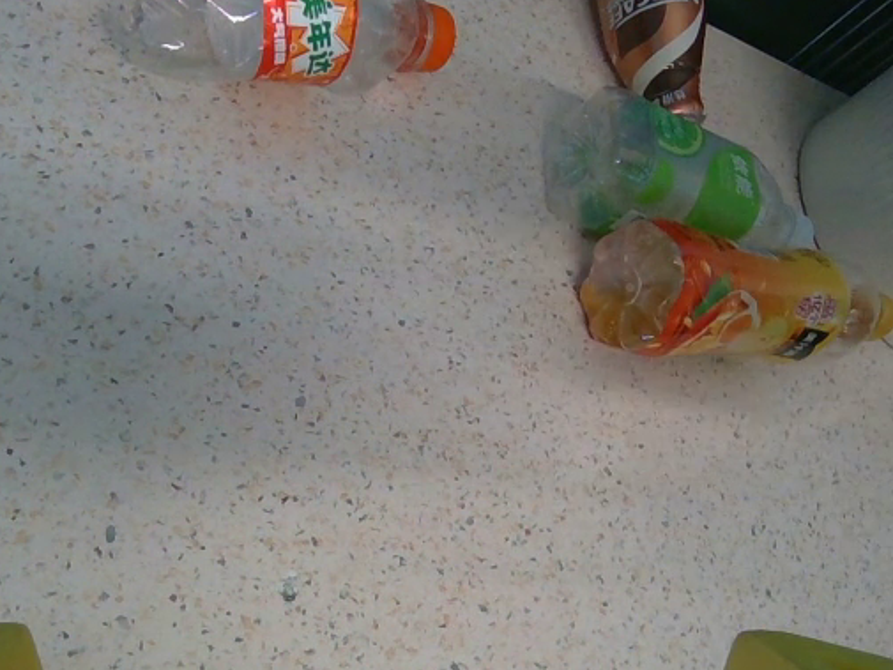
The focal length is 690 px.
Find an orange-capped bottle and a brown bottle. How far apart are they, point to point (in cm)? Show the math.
Orange-capped bottle: at (282, 25), depth ≈ 26.5 cm
Brown bottle: at (655, 34), depth ≈ 39.1 cm
Offset in the image plane ≈ 20.9 cm
Depth offset = 39.1 - 26.5 = 12.6 cm
Straight-line distance = √(offset in the image plane² + depth offset²) = √(20.9² + 12.6²) = 24.4 cm
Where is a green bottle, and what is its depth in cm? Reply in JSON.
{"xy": [678, 165], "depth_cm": 33.1}
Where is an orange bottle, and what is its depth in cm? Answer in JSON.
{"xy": [724, 306], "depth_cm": 30.9}
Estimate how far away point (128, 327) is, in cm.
24.9
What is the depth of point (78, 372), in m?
0.237
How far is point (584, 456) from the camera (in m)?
0.321
